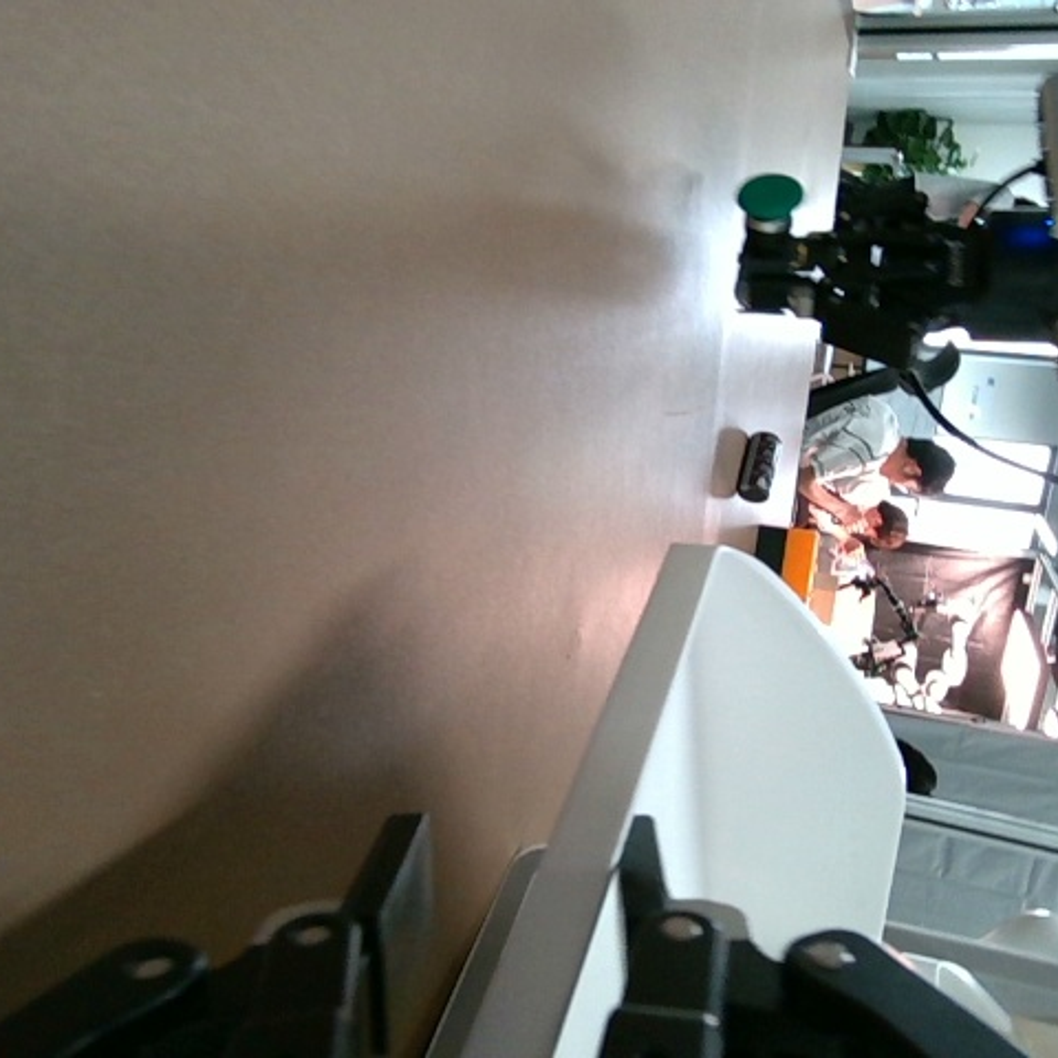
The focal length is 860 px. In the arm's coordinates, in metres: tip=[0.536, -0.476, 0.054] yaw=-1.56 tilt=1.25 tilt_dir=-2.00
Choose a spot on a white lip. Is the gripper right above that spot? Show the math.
White lip: pixel (591, 860)
Spot straight below the gripper: (268, 786)
Offset right in the image ≈ -0.010 m (measured parallel to the ground, though from here the point appears right of the landing spot)
Offset up in the image ≈ 0.018 m (measured parallel to the ground, though from here the point appears below the landing spot)
Image right, in the arm's axes = (cos(yaw), sin(yaw)) = (cos(-1.56), sin(-1.56)) = (0.011, -1.000)
Image up, in the arm's axes = (-sin(yaw), cos(yaw)) = (1.000, 0.011)
Move = offset right × image right + offset up × image up = -0.010 × (0.011, -1.000) + 0.018 × (1.000, 0.011) = (0.018, 0.010) m
Target = tip + move = (0.536, -0.476) + (0.018, 0.010) = (0.554, -0.466) m
Distance to move = √(0.018² + 0.010²) = 0.021 m
Lined up (within 0.02 m)? 0.021 ≥ 0.02, so no
